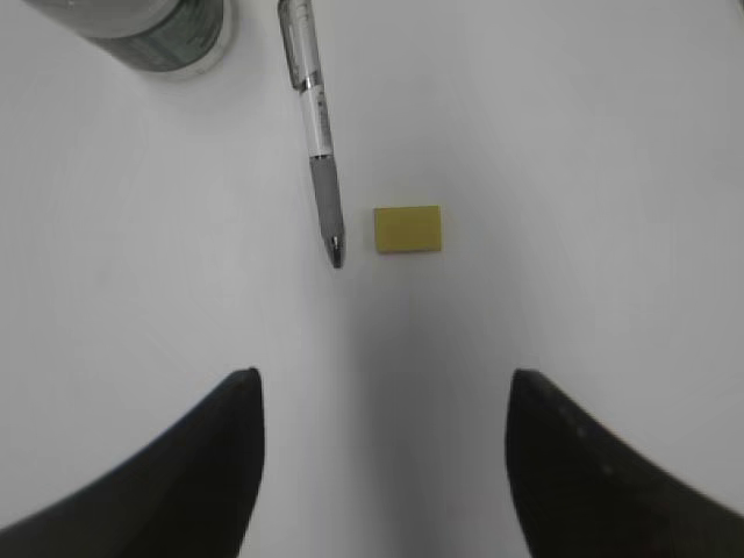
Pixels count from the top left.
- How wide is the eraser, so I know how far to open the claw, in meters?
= 0.022
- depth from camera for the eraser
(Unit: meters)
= 0.274
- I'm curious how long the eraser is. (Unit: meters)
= 0.033
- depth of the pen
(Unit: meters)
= 0.271
